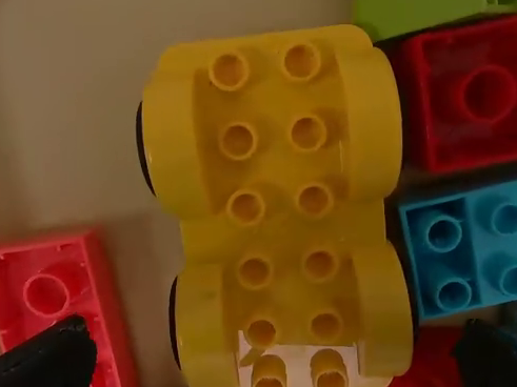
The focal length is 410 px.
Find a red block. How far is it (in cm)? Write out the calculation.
Position in the image: (497, 90)
Opposite edges: (493, 21), (516, 158)
Apparent span = √((516 - 493)² + (158 - 21)²) = 139 px
Real span ≈ 3.2 cm
Distance from the camera = focal length × real span / apparent span = 410 × 3.2 / 139 = 9.4 cm
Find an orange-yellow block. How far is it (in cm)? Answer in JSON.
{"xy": [273, 133], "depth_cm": 9.6}
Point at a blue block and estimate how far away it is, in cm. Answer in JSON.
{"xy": [509, 241], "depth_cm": 10.5}
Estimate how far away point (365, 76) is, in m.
0.09
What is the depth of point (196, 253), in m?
0.10
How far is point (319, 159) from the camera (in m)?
0.10
